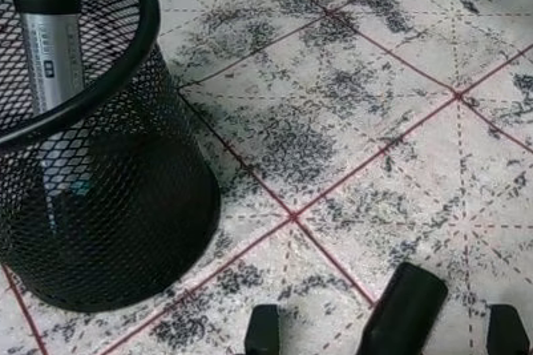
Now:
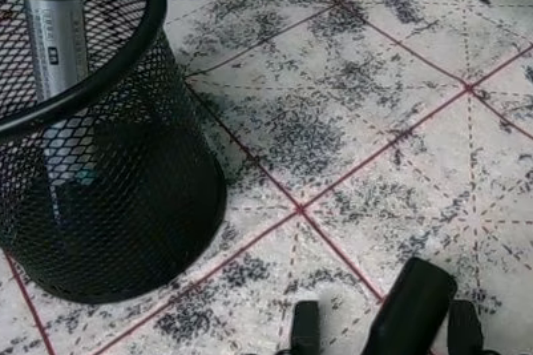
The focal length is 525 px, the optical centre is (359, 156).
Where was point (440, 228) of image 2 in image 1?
[431, 233]
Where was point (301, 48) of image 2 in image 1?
[293, 58]
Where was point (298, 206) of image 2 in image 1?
[291, 214]
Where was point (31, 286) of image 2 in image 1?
[27, 296]
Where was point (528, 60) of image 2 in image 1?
[516, 67]
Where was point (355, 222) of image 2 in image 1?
[347, 229]
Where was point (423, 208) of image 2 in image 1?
[414, 213]
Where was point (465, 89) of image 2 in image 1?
[455, 97]
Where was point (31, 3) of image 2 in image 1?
[27, 18]
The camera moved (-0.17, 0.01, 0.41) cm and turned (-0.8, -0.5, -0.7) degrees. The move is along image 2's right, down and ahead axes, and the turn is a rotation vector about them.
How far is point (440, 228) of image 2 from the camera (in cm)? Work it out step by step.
Match in image 1: (431, 233)
Lens distortion: small
Without the rotation = (431, 233) rotated by (0.8, 0.5, 0.7) degrees = (435, 227)
Shift in x = 435 - 440 = -5 px, too small to triangulate
Depth by eye ≈ 20.9 cm
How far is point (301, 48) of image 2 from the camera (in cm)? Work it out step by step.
Match in image 1: (293, 58)
Lens distortion: small
Without the rotation = (293, 58) rotated by (0.8, 0.5, 0.7) degrees = (299, 50)
Shift in x = 299 - 301 = -2 px, too small to triangulate
Depth by eye ≈ 27.7 cm
